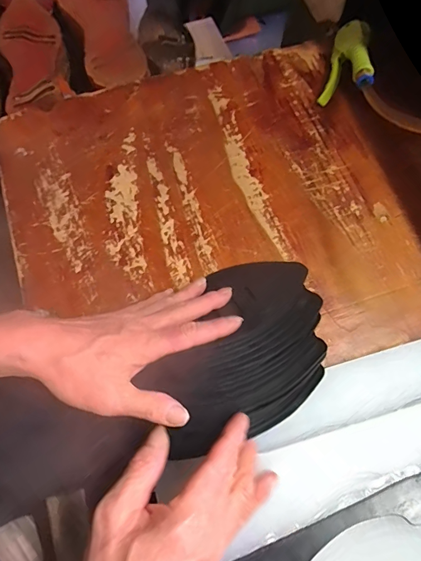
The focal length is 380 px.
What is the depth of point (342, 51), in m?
0.462
